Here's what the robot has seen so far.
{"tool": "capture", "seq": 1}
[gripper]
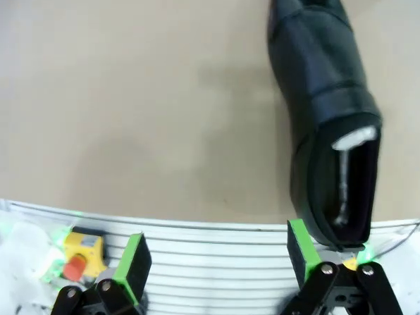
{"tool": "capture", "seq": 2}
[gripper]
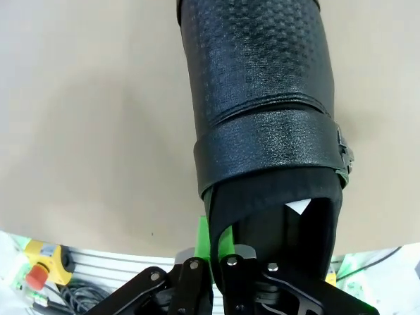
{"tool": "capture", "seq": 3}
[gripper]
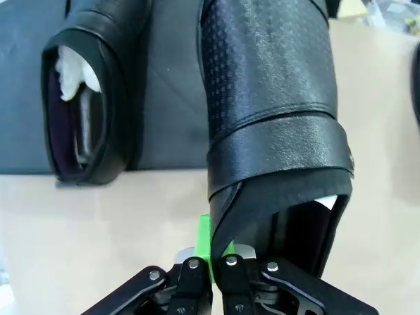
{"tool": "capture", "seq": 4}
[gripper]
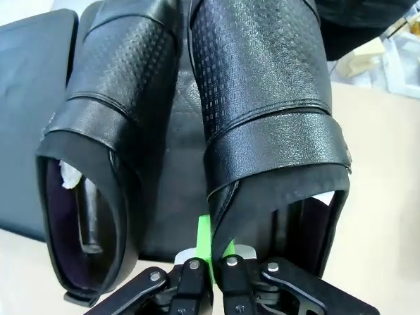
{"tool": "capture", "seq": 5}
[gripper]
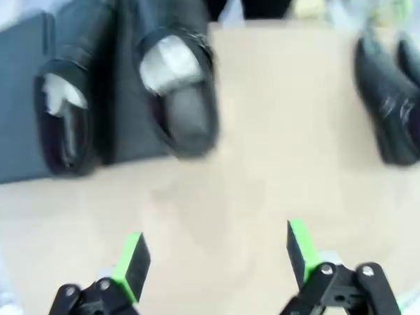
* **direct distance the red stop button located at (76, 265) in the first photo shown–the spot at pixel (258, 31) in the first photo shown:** 44.5 cm.
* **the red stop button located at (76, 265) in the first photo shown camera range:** 37.6 cm.
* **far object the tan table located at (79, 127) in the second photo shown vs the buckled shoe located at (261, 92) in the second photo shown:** The tan table.
